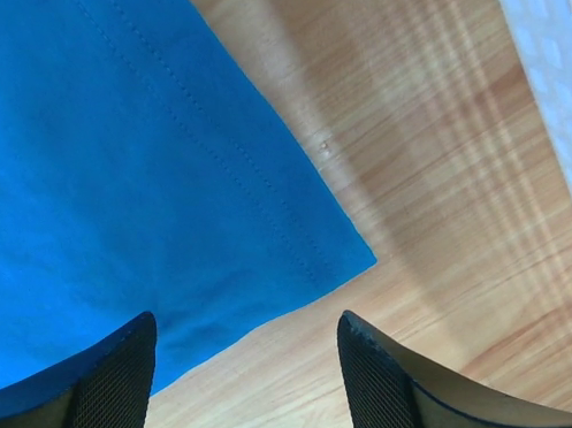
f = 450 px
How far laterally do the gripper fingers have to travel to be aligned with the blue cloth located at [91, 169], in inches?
Left 1.8 inches
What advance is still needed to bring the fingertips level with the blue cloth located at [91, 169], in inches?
1.0 inches
